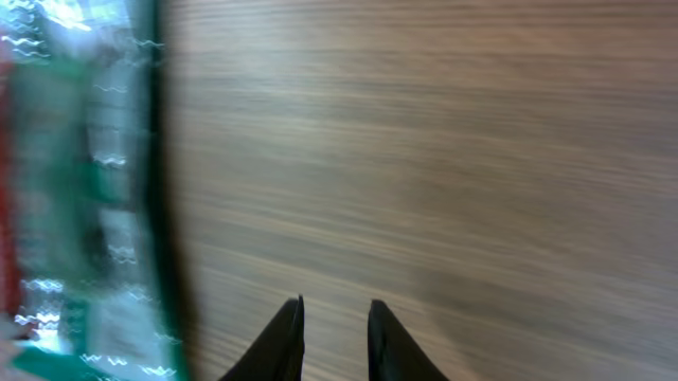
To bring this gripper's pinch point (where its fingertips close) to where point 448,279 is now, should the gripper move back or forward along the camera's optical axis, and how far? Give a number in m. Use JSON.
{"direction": "forward", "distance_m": 0.031}

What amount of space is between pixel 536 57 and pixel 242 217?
128 millimetres

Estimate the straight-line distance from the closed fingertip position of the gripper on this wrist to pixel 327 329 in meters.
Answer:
0.062

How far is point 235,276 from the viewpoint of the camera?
16.6 cm

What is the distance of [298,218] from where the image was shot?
0.479 ft

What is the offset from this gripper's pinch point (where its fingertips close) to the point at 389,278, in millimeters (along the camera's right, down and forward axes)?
(21, 0, 40)

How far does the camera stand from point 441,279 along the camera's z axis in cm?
12.7

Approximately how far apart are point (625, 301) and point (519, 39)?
0.087 meters

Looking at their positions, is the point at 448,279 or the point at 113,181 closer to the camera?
the point at 448,279

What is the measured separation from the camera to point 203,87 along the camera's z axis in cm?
15.2

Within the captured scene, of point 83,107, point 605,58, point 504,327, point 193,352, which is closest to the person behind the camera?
point 605,58

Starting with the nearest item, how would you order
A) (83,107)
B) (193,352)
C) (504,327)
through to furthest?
(504,327), (83,107), (193,352)

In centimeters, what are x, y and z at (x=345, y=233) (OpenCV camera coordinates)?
(0.4, 1.8, 13.9)

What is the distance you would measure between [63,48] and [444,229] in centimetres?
19.5

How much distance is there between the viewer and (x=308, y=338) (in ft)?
0.510

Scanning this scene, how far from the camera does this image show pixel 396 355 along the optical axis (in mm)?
63

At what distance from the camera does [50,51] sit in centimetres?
16.7

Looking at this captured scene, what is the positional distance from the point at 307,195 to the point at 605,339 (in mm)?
113

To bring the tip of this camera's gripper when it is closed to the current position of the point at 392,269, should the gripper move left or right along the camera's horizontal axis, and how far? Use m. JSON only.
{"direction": "right", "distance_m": 0.022}

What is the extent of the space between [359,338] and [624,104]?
0.123m

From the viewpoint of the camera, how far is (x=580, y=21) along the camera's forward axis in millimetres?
97

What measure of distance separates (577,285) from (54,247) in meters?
0.216

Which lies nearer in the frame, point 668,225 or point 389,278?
point 668,225

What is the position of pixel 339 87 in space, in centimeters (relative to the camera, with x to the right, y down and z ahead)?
(0.1, -3.8, 12.8)

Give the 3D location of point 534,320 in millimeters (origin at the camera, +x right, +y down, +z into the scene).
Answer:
(68, 45, 117)

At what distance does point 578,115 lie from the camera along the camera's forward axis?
10.2 centimetres

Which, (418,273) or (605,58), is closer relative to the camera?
(605,58)
